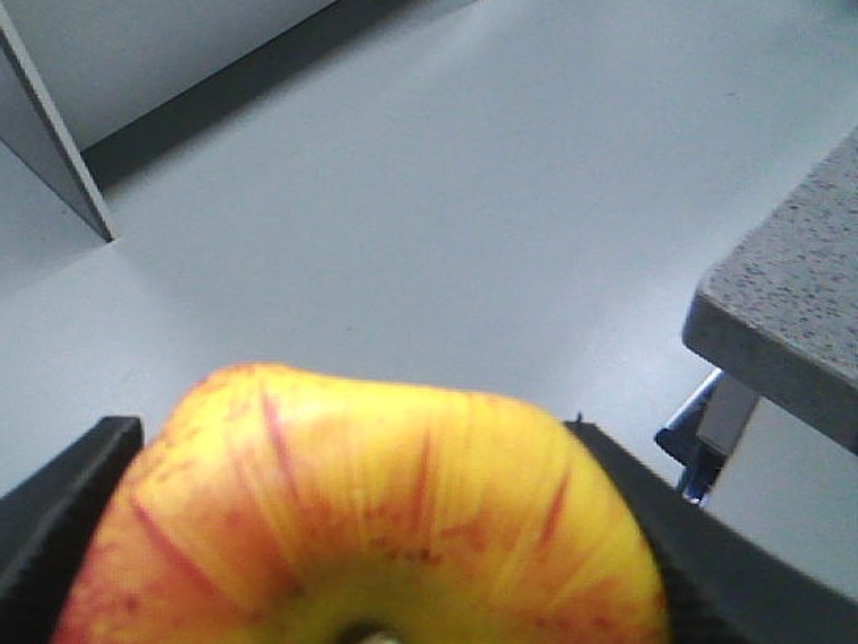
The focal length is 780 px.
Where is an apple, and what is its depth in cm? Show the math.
Position in the image: (314, 529)
Edges: (99, 523), (635, 523)
Apparent size = 635 - 99 = 536 px
Actual size ≈ 5.8 cm
Distance = focal length · actual size / apparent size = 780 · 5.8 / 536 = 8.4 cm
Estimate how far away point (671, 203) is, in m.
1.52
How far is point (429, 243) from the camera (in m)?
1.53
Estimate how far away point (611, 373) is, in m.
1.29
